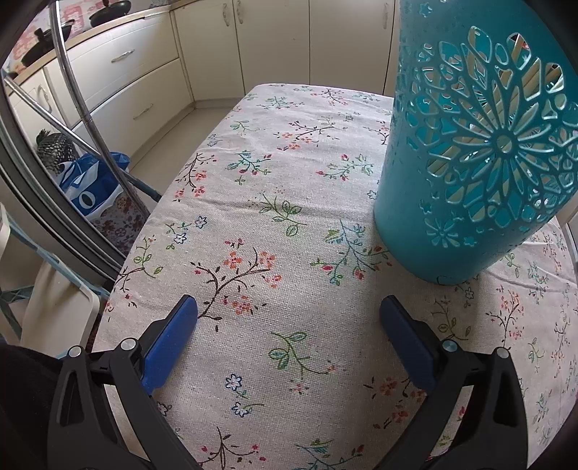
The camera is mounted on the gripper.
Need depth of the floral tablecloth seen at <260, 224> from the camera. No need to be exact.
~14 centimetres
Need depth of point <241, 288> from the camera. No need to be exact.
~12 centimetres
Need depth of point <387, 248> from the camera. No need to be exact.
~13 centimetres
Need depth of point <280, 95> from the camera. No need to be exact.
~26 centimetres
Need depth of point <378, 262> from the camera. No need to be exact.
~13 centimetres
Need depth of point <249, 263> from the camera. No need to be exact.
~13 centimetres
